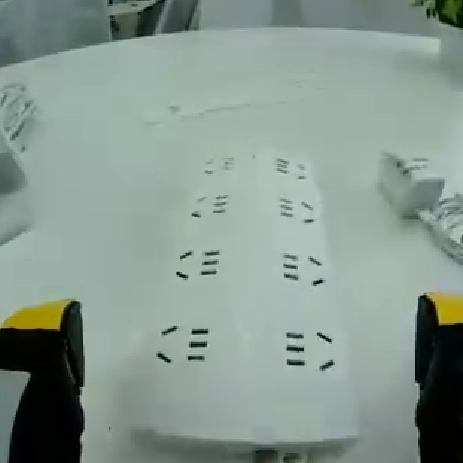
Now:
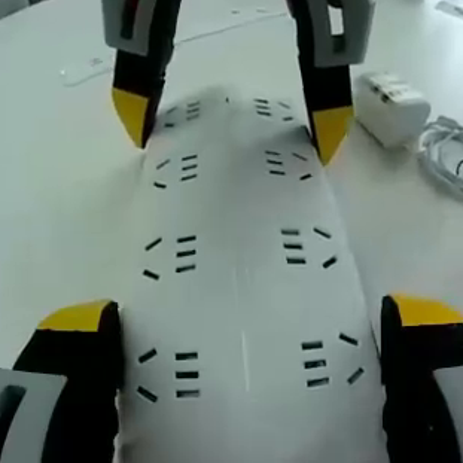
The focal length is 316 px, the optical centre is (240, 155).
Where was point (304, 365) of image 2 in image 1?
[287, 348]
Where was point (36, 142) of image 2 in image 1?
[113, 163]
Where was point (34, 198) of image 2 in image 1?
[107, 206]
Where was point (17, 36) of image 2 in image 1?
[99, 68]
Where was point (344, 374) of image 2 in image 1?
[318, 362]
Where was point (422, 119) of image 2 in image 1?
[436, 193]
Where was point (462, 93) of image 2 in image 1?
out of view
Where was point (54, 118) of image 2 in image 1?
[131, 147]
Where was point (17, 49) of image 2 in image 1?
[99, 80]
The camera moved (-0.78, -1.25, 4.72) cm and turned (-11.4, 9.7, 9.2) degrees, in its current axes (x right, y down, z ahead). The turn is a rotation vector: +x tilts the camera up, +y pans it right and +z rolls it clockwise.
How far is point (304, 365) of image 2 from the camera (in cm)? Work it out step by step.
Match in image 1: (287, 348)
Lens distortion: too large to triangulate
Estimated depth ≈ 7.8 cm
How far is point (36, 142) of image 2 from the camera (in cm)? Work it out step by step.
Match in image 1: (113, 163)
Lens distortion: too large to triangulate
Estimated depth ≈ 21.0 cm
